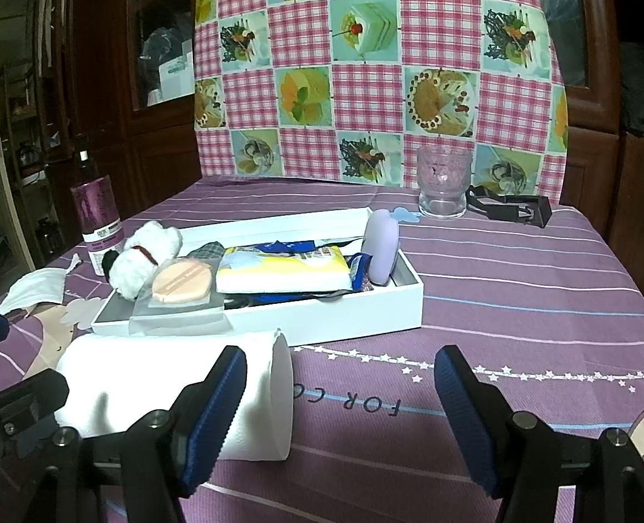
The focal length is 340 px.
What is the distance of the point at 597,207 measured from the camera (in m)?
0.47

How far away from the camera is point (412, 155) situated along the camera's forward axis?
1.876ft

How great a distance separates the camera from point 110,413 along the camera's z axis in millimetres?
143

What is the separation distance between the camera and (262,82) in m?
0.60

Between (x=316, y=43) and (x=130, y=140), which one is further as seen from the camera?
(x=130, y=140)

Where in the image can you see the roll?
(170, 392)

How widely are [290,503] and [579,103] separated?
0.65 metres

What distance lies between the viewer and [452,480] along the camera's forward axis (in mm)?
143

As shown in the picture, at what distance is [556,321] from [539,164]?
0.36 metres

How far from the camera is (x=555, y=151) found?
0.46 metres

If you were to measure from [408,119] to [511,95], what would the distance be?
18.0 cm

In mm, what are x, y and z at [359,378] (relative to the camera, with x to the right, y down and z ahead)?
(25, 79, 220)

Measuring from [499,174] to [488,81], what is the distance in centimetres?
16.6

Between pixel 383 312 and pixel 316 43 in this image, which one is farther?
pixel 316 43

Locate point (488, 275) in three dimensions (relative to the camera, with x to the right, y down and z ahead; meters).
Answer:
(0.169, 0.014, 0.319)

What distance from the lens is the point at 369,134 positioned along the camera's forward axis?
22.67 inches

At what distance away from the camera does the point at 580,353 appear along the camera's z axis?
202 millimetres

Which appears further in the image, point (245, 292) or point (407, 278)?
point (407, 278)
